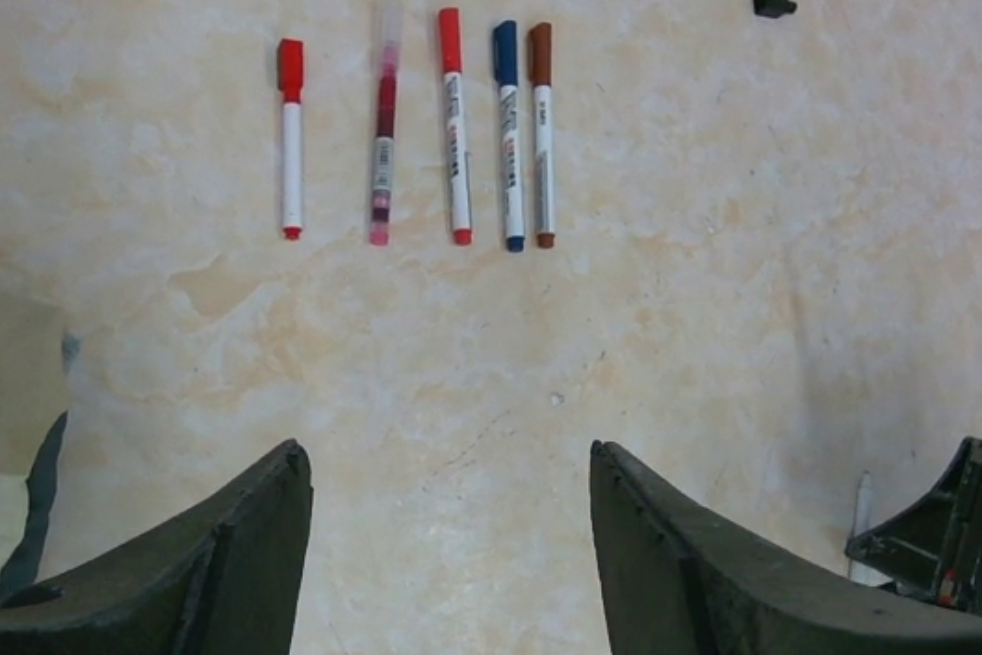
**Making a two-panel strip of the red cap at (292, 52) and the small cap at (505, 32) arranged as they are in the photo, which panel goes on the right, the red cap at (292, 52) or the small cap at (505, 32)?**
The small cap.

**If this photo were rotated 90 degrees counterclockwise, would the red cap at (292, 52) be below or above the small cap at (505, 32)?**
Below.

